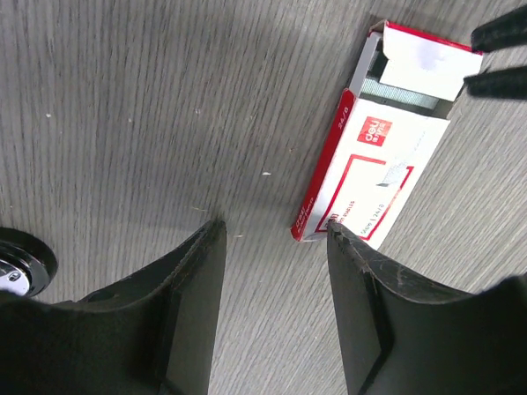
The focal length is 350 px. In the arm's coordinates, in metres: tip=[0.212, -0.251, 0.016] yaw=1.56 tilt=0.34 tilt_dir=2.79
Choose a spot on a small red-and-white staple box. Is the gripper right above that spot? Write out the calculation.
Small red-and-white staple box: pixel (379, 166)
Where the gripper would land: (273, 220)
Error right in the picture ~ 0.039 m
Error up in the picture ~ 0.031 m
Picture right, in the arm's axes = (cos(yaw), sin(yaw)) = (cos(1.56), sin(1.56)) = (0.011, 1.000)
Picture up, in the arm's axes = (-sin(yaw), cos(yaw)) = (-1.000, 0.011)
Move = error right * picture right + error up * picture up = 0.039 * (0.011, 1.000) + 0.031 * (-1.000, 0.011) = (-0.031, 0.039) m
New position = tip + move = (0.212, -0.251) + (-0.031, 0.039) = (0.181, -0.212) m
Distance to move = sqrt((-0.031)**2 + 0.039**2) = 0.050 m
Lined up (within 0.02 m)? 0.050 >= 0.02, so no
